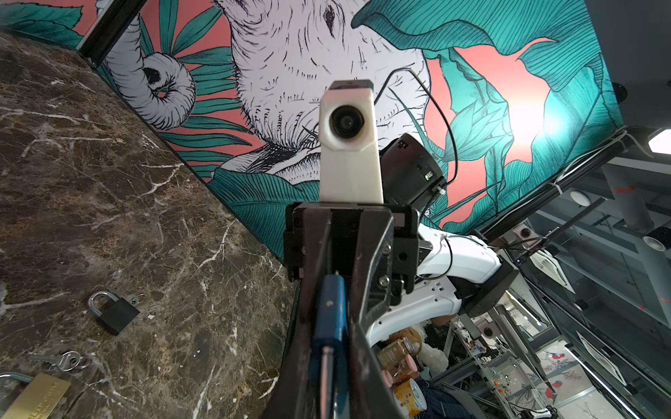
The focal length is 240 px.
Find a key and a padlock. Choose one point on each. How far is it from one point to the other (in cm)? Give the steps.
Key: at (66, 361), depth ≈ 22.9 cm
Padlock: at (115, 319), depth ≈ 27.3 cm
Offset across the image ≈ 2.0 cm
Depth offset = 27.3 − 22.9 = 4.4 cm
Straight-line distance = √(offset across the image² + depth offset²) = √(2.0² + 4.4²) = 4.8 cm
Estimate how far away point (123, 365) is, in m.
0.262
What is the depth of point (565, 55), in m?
0.576
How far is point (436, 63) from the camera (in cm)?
58.0
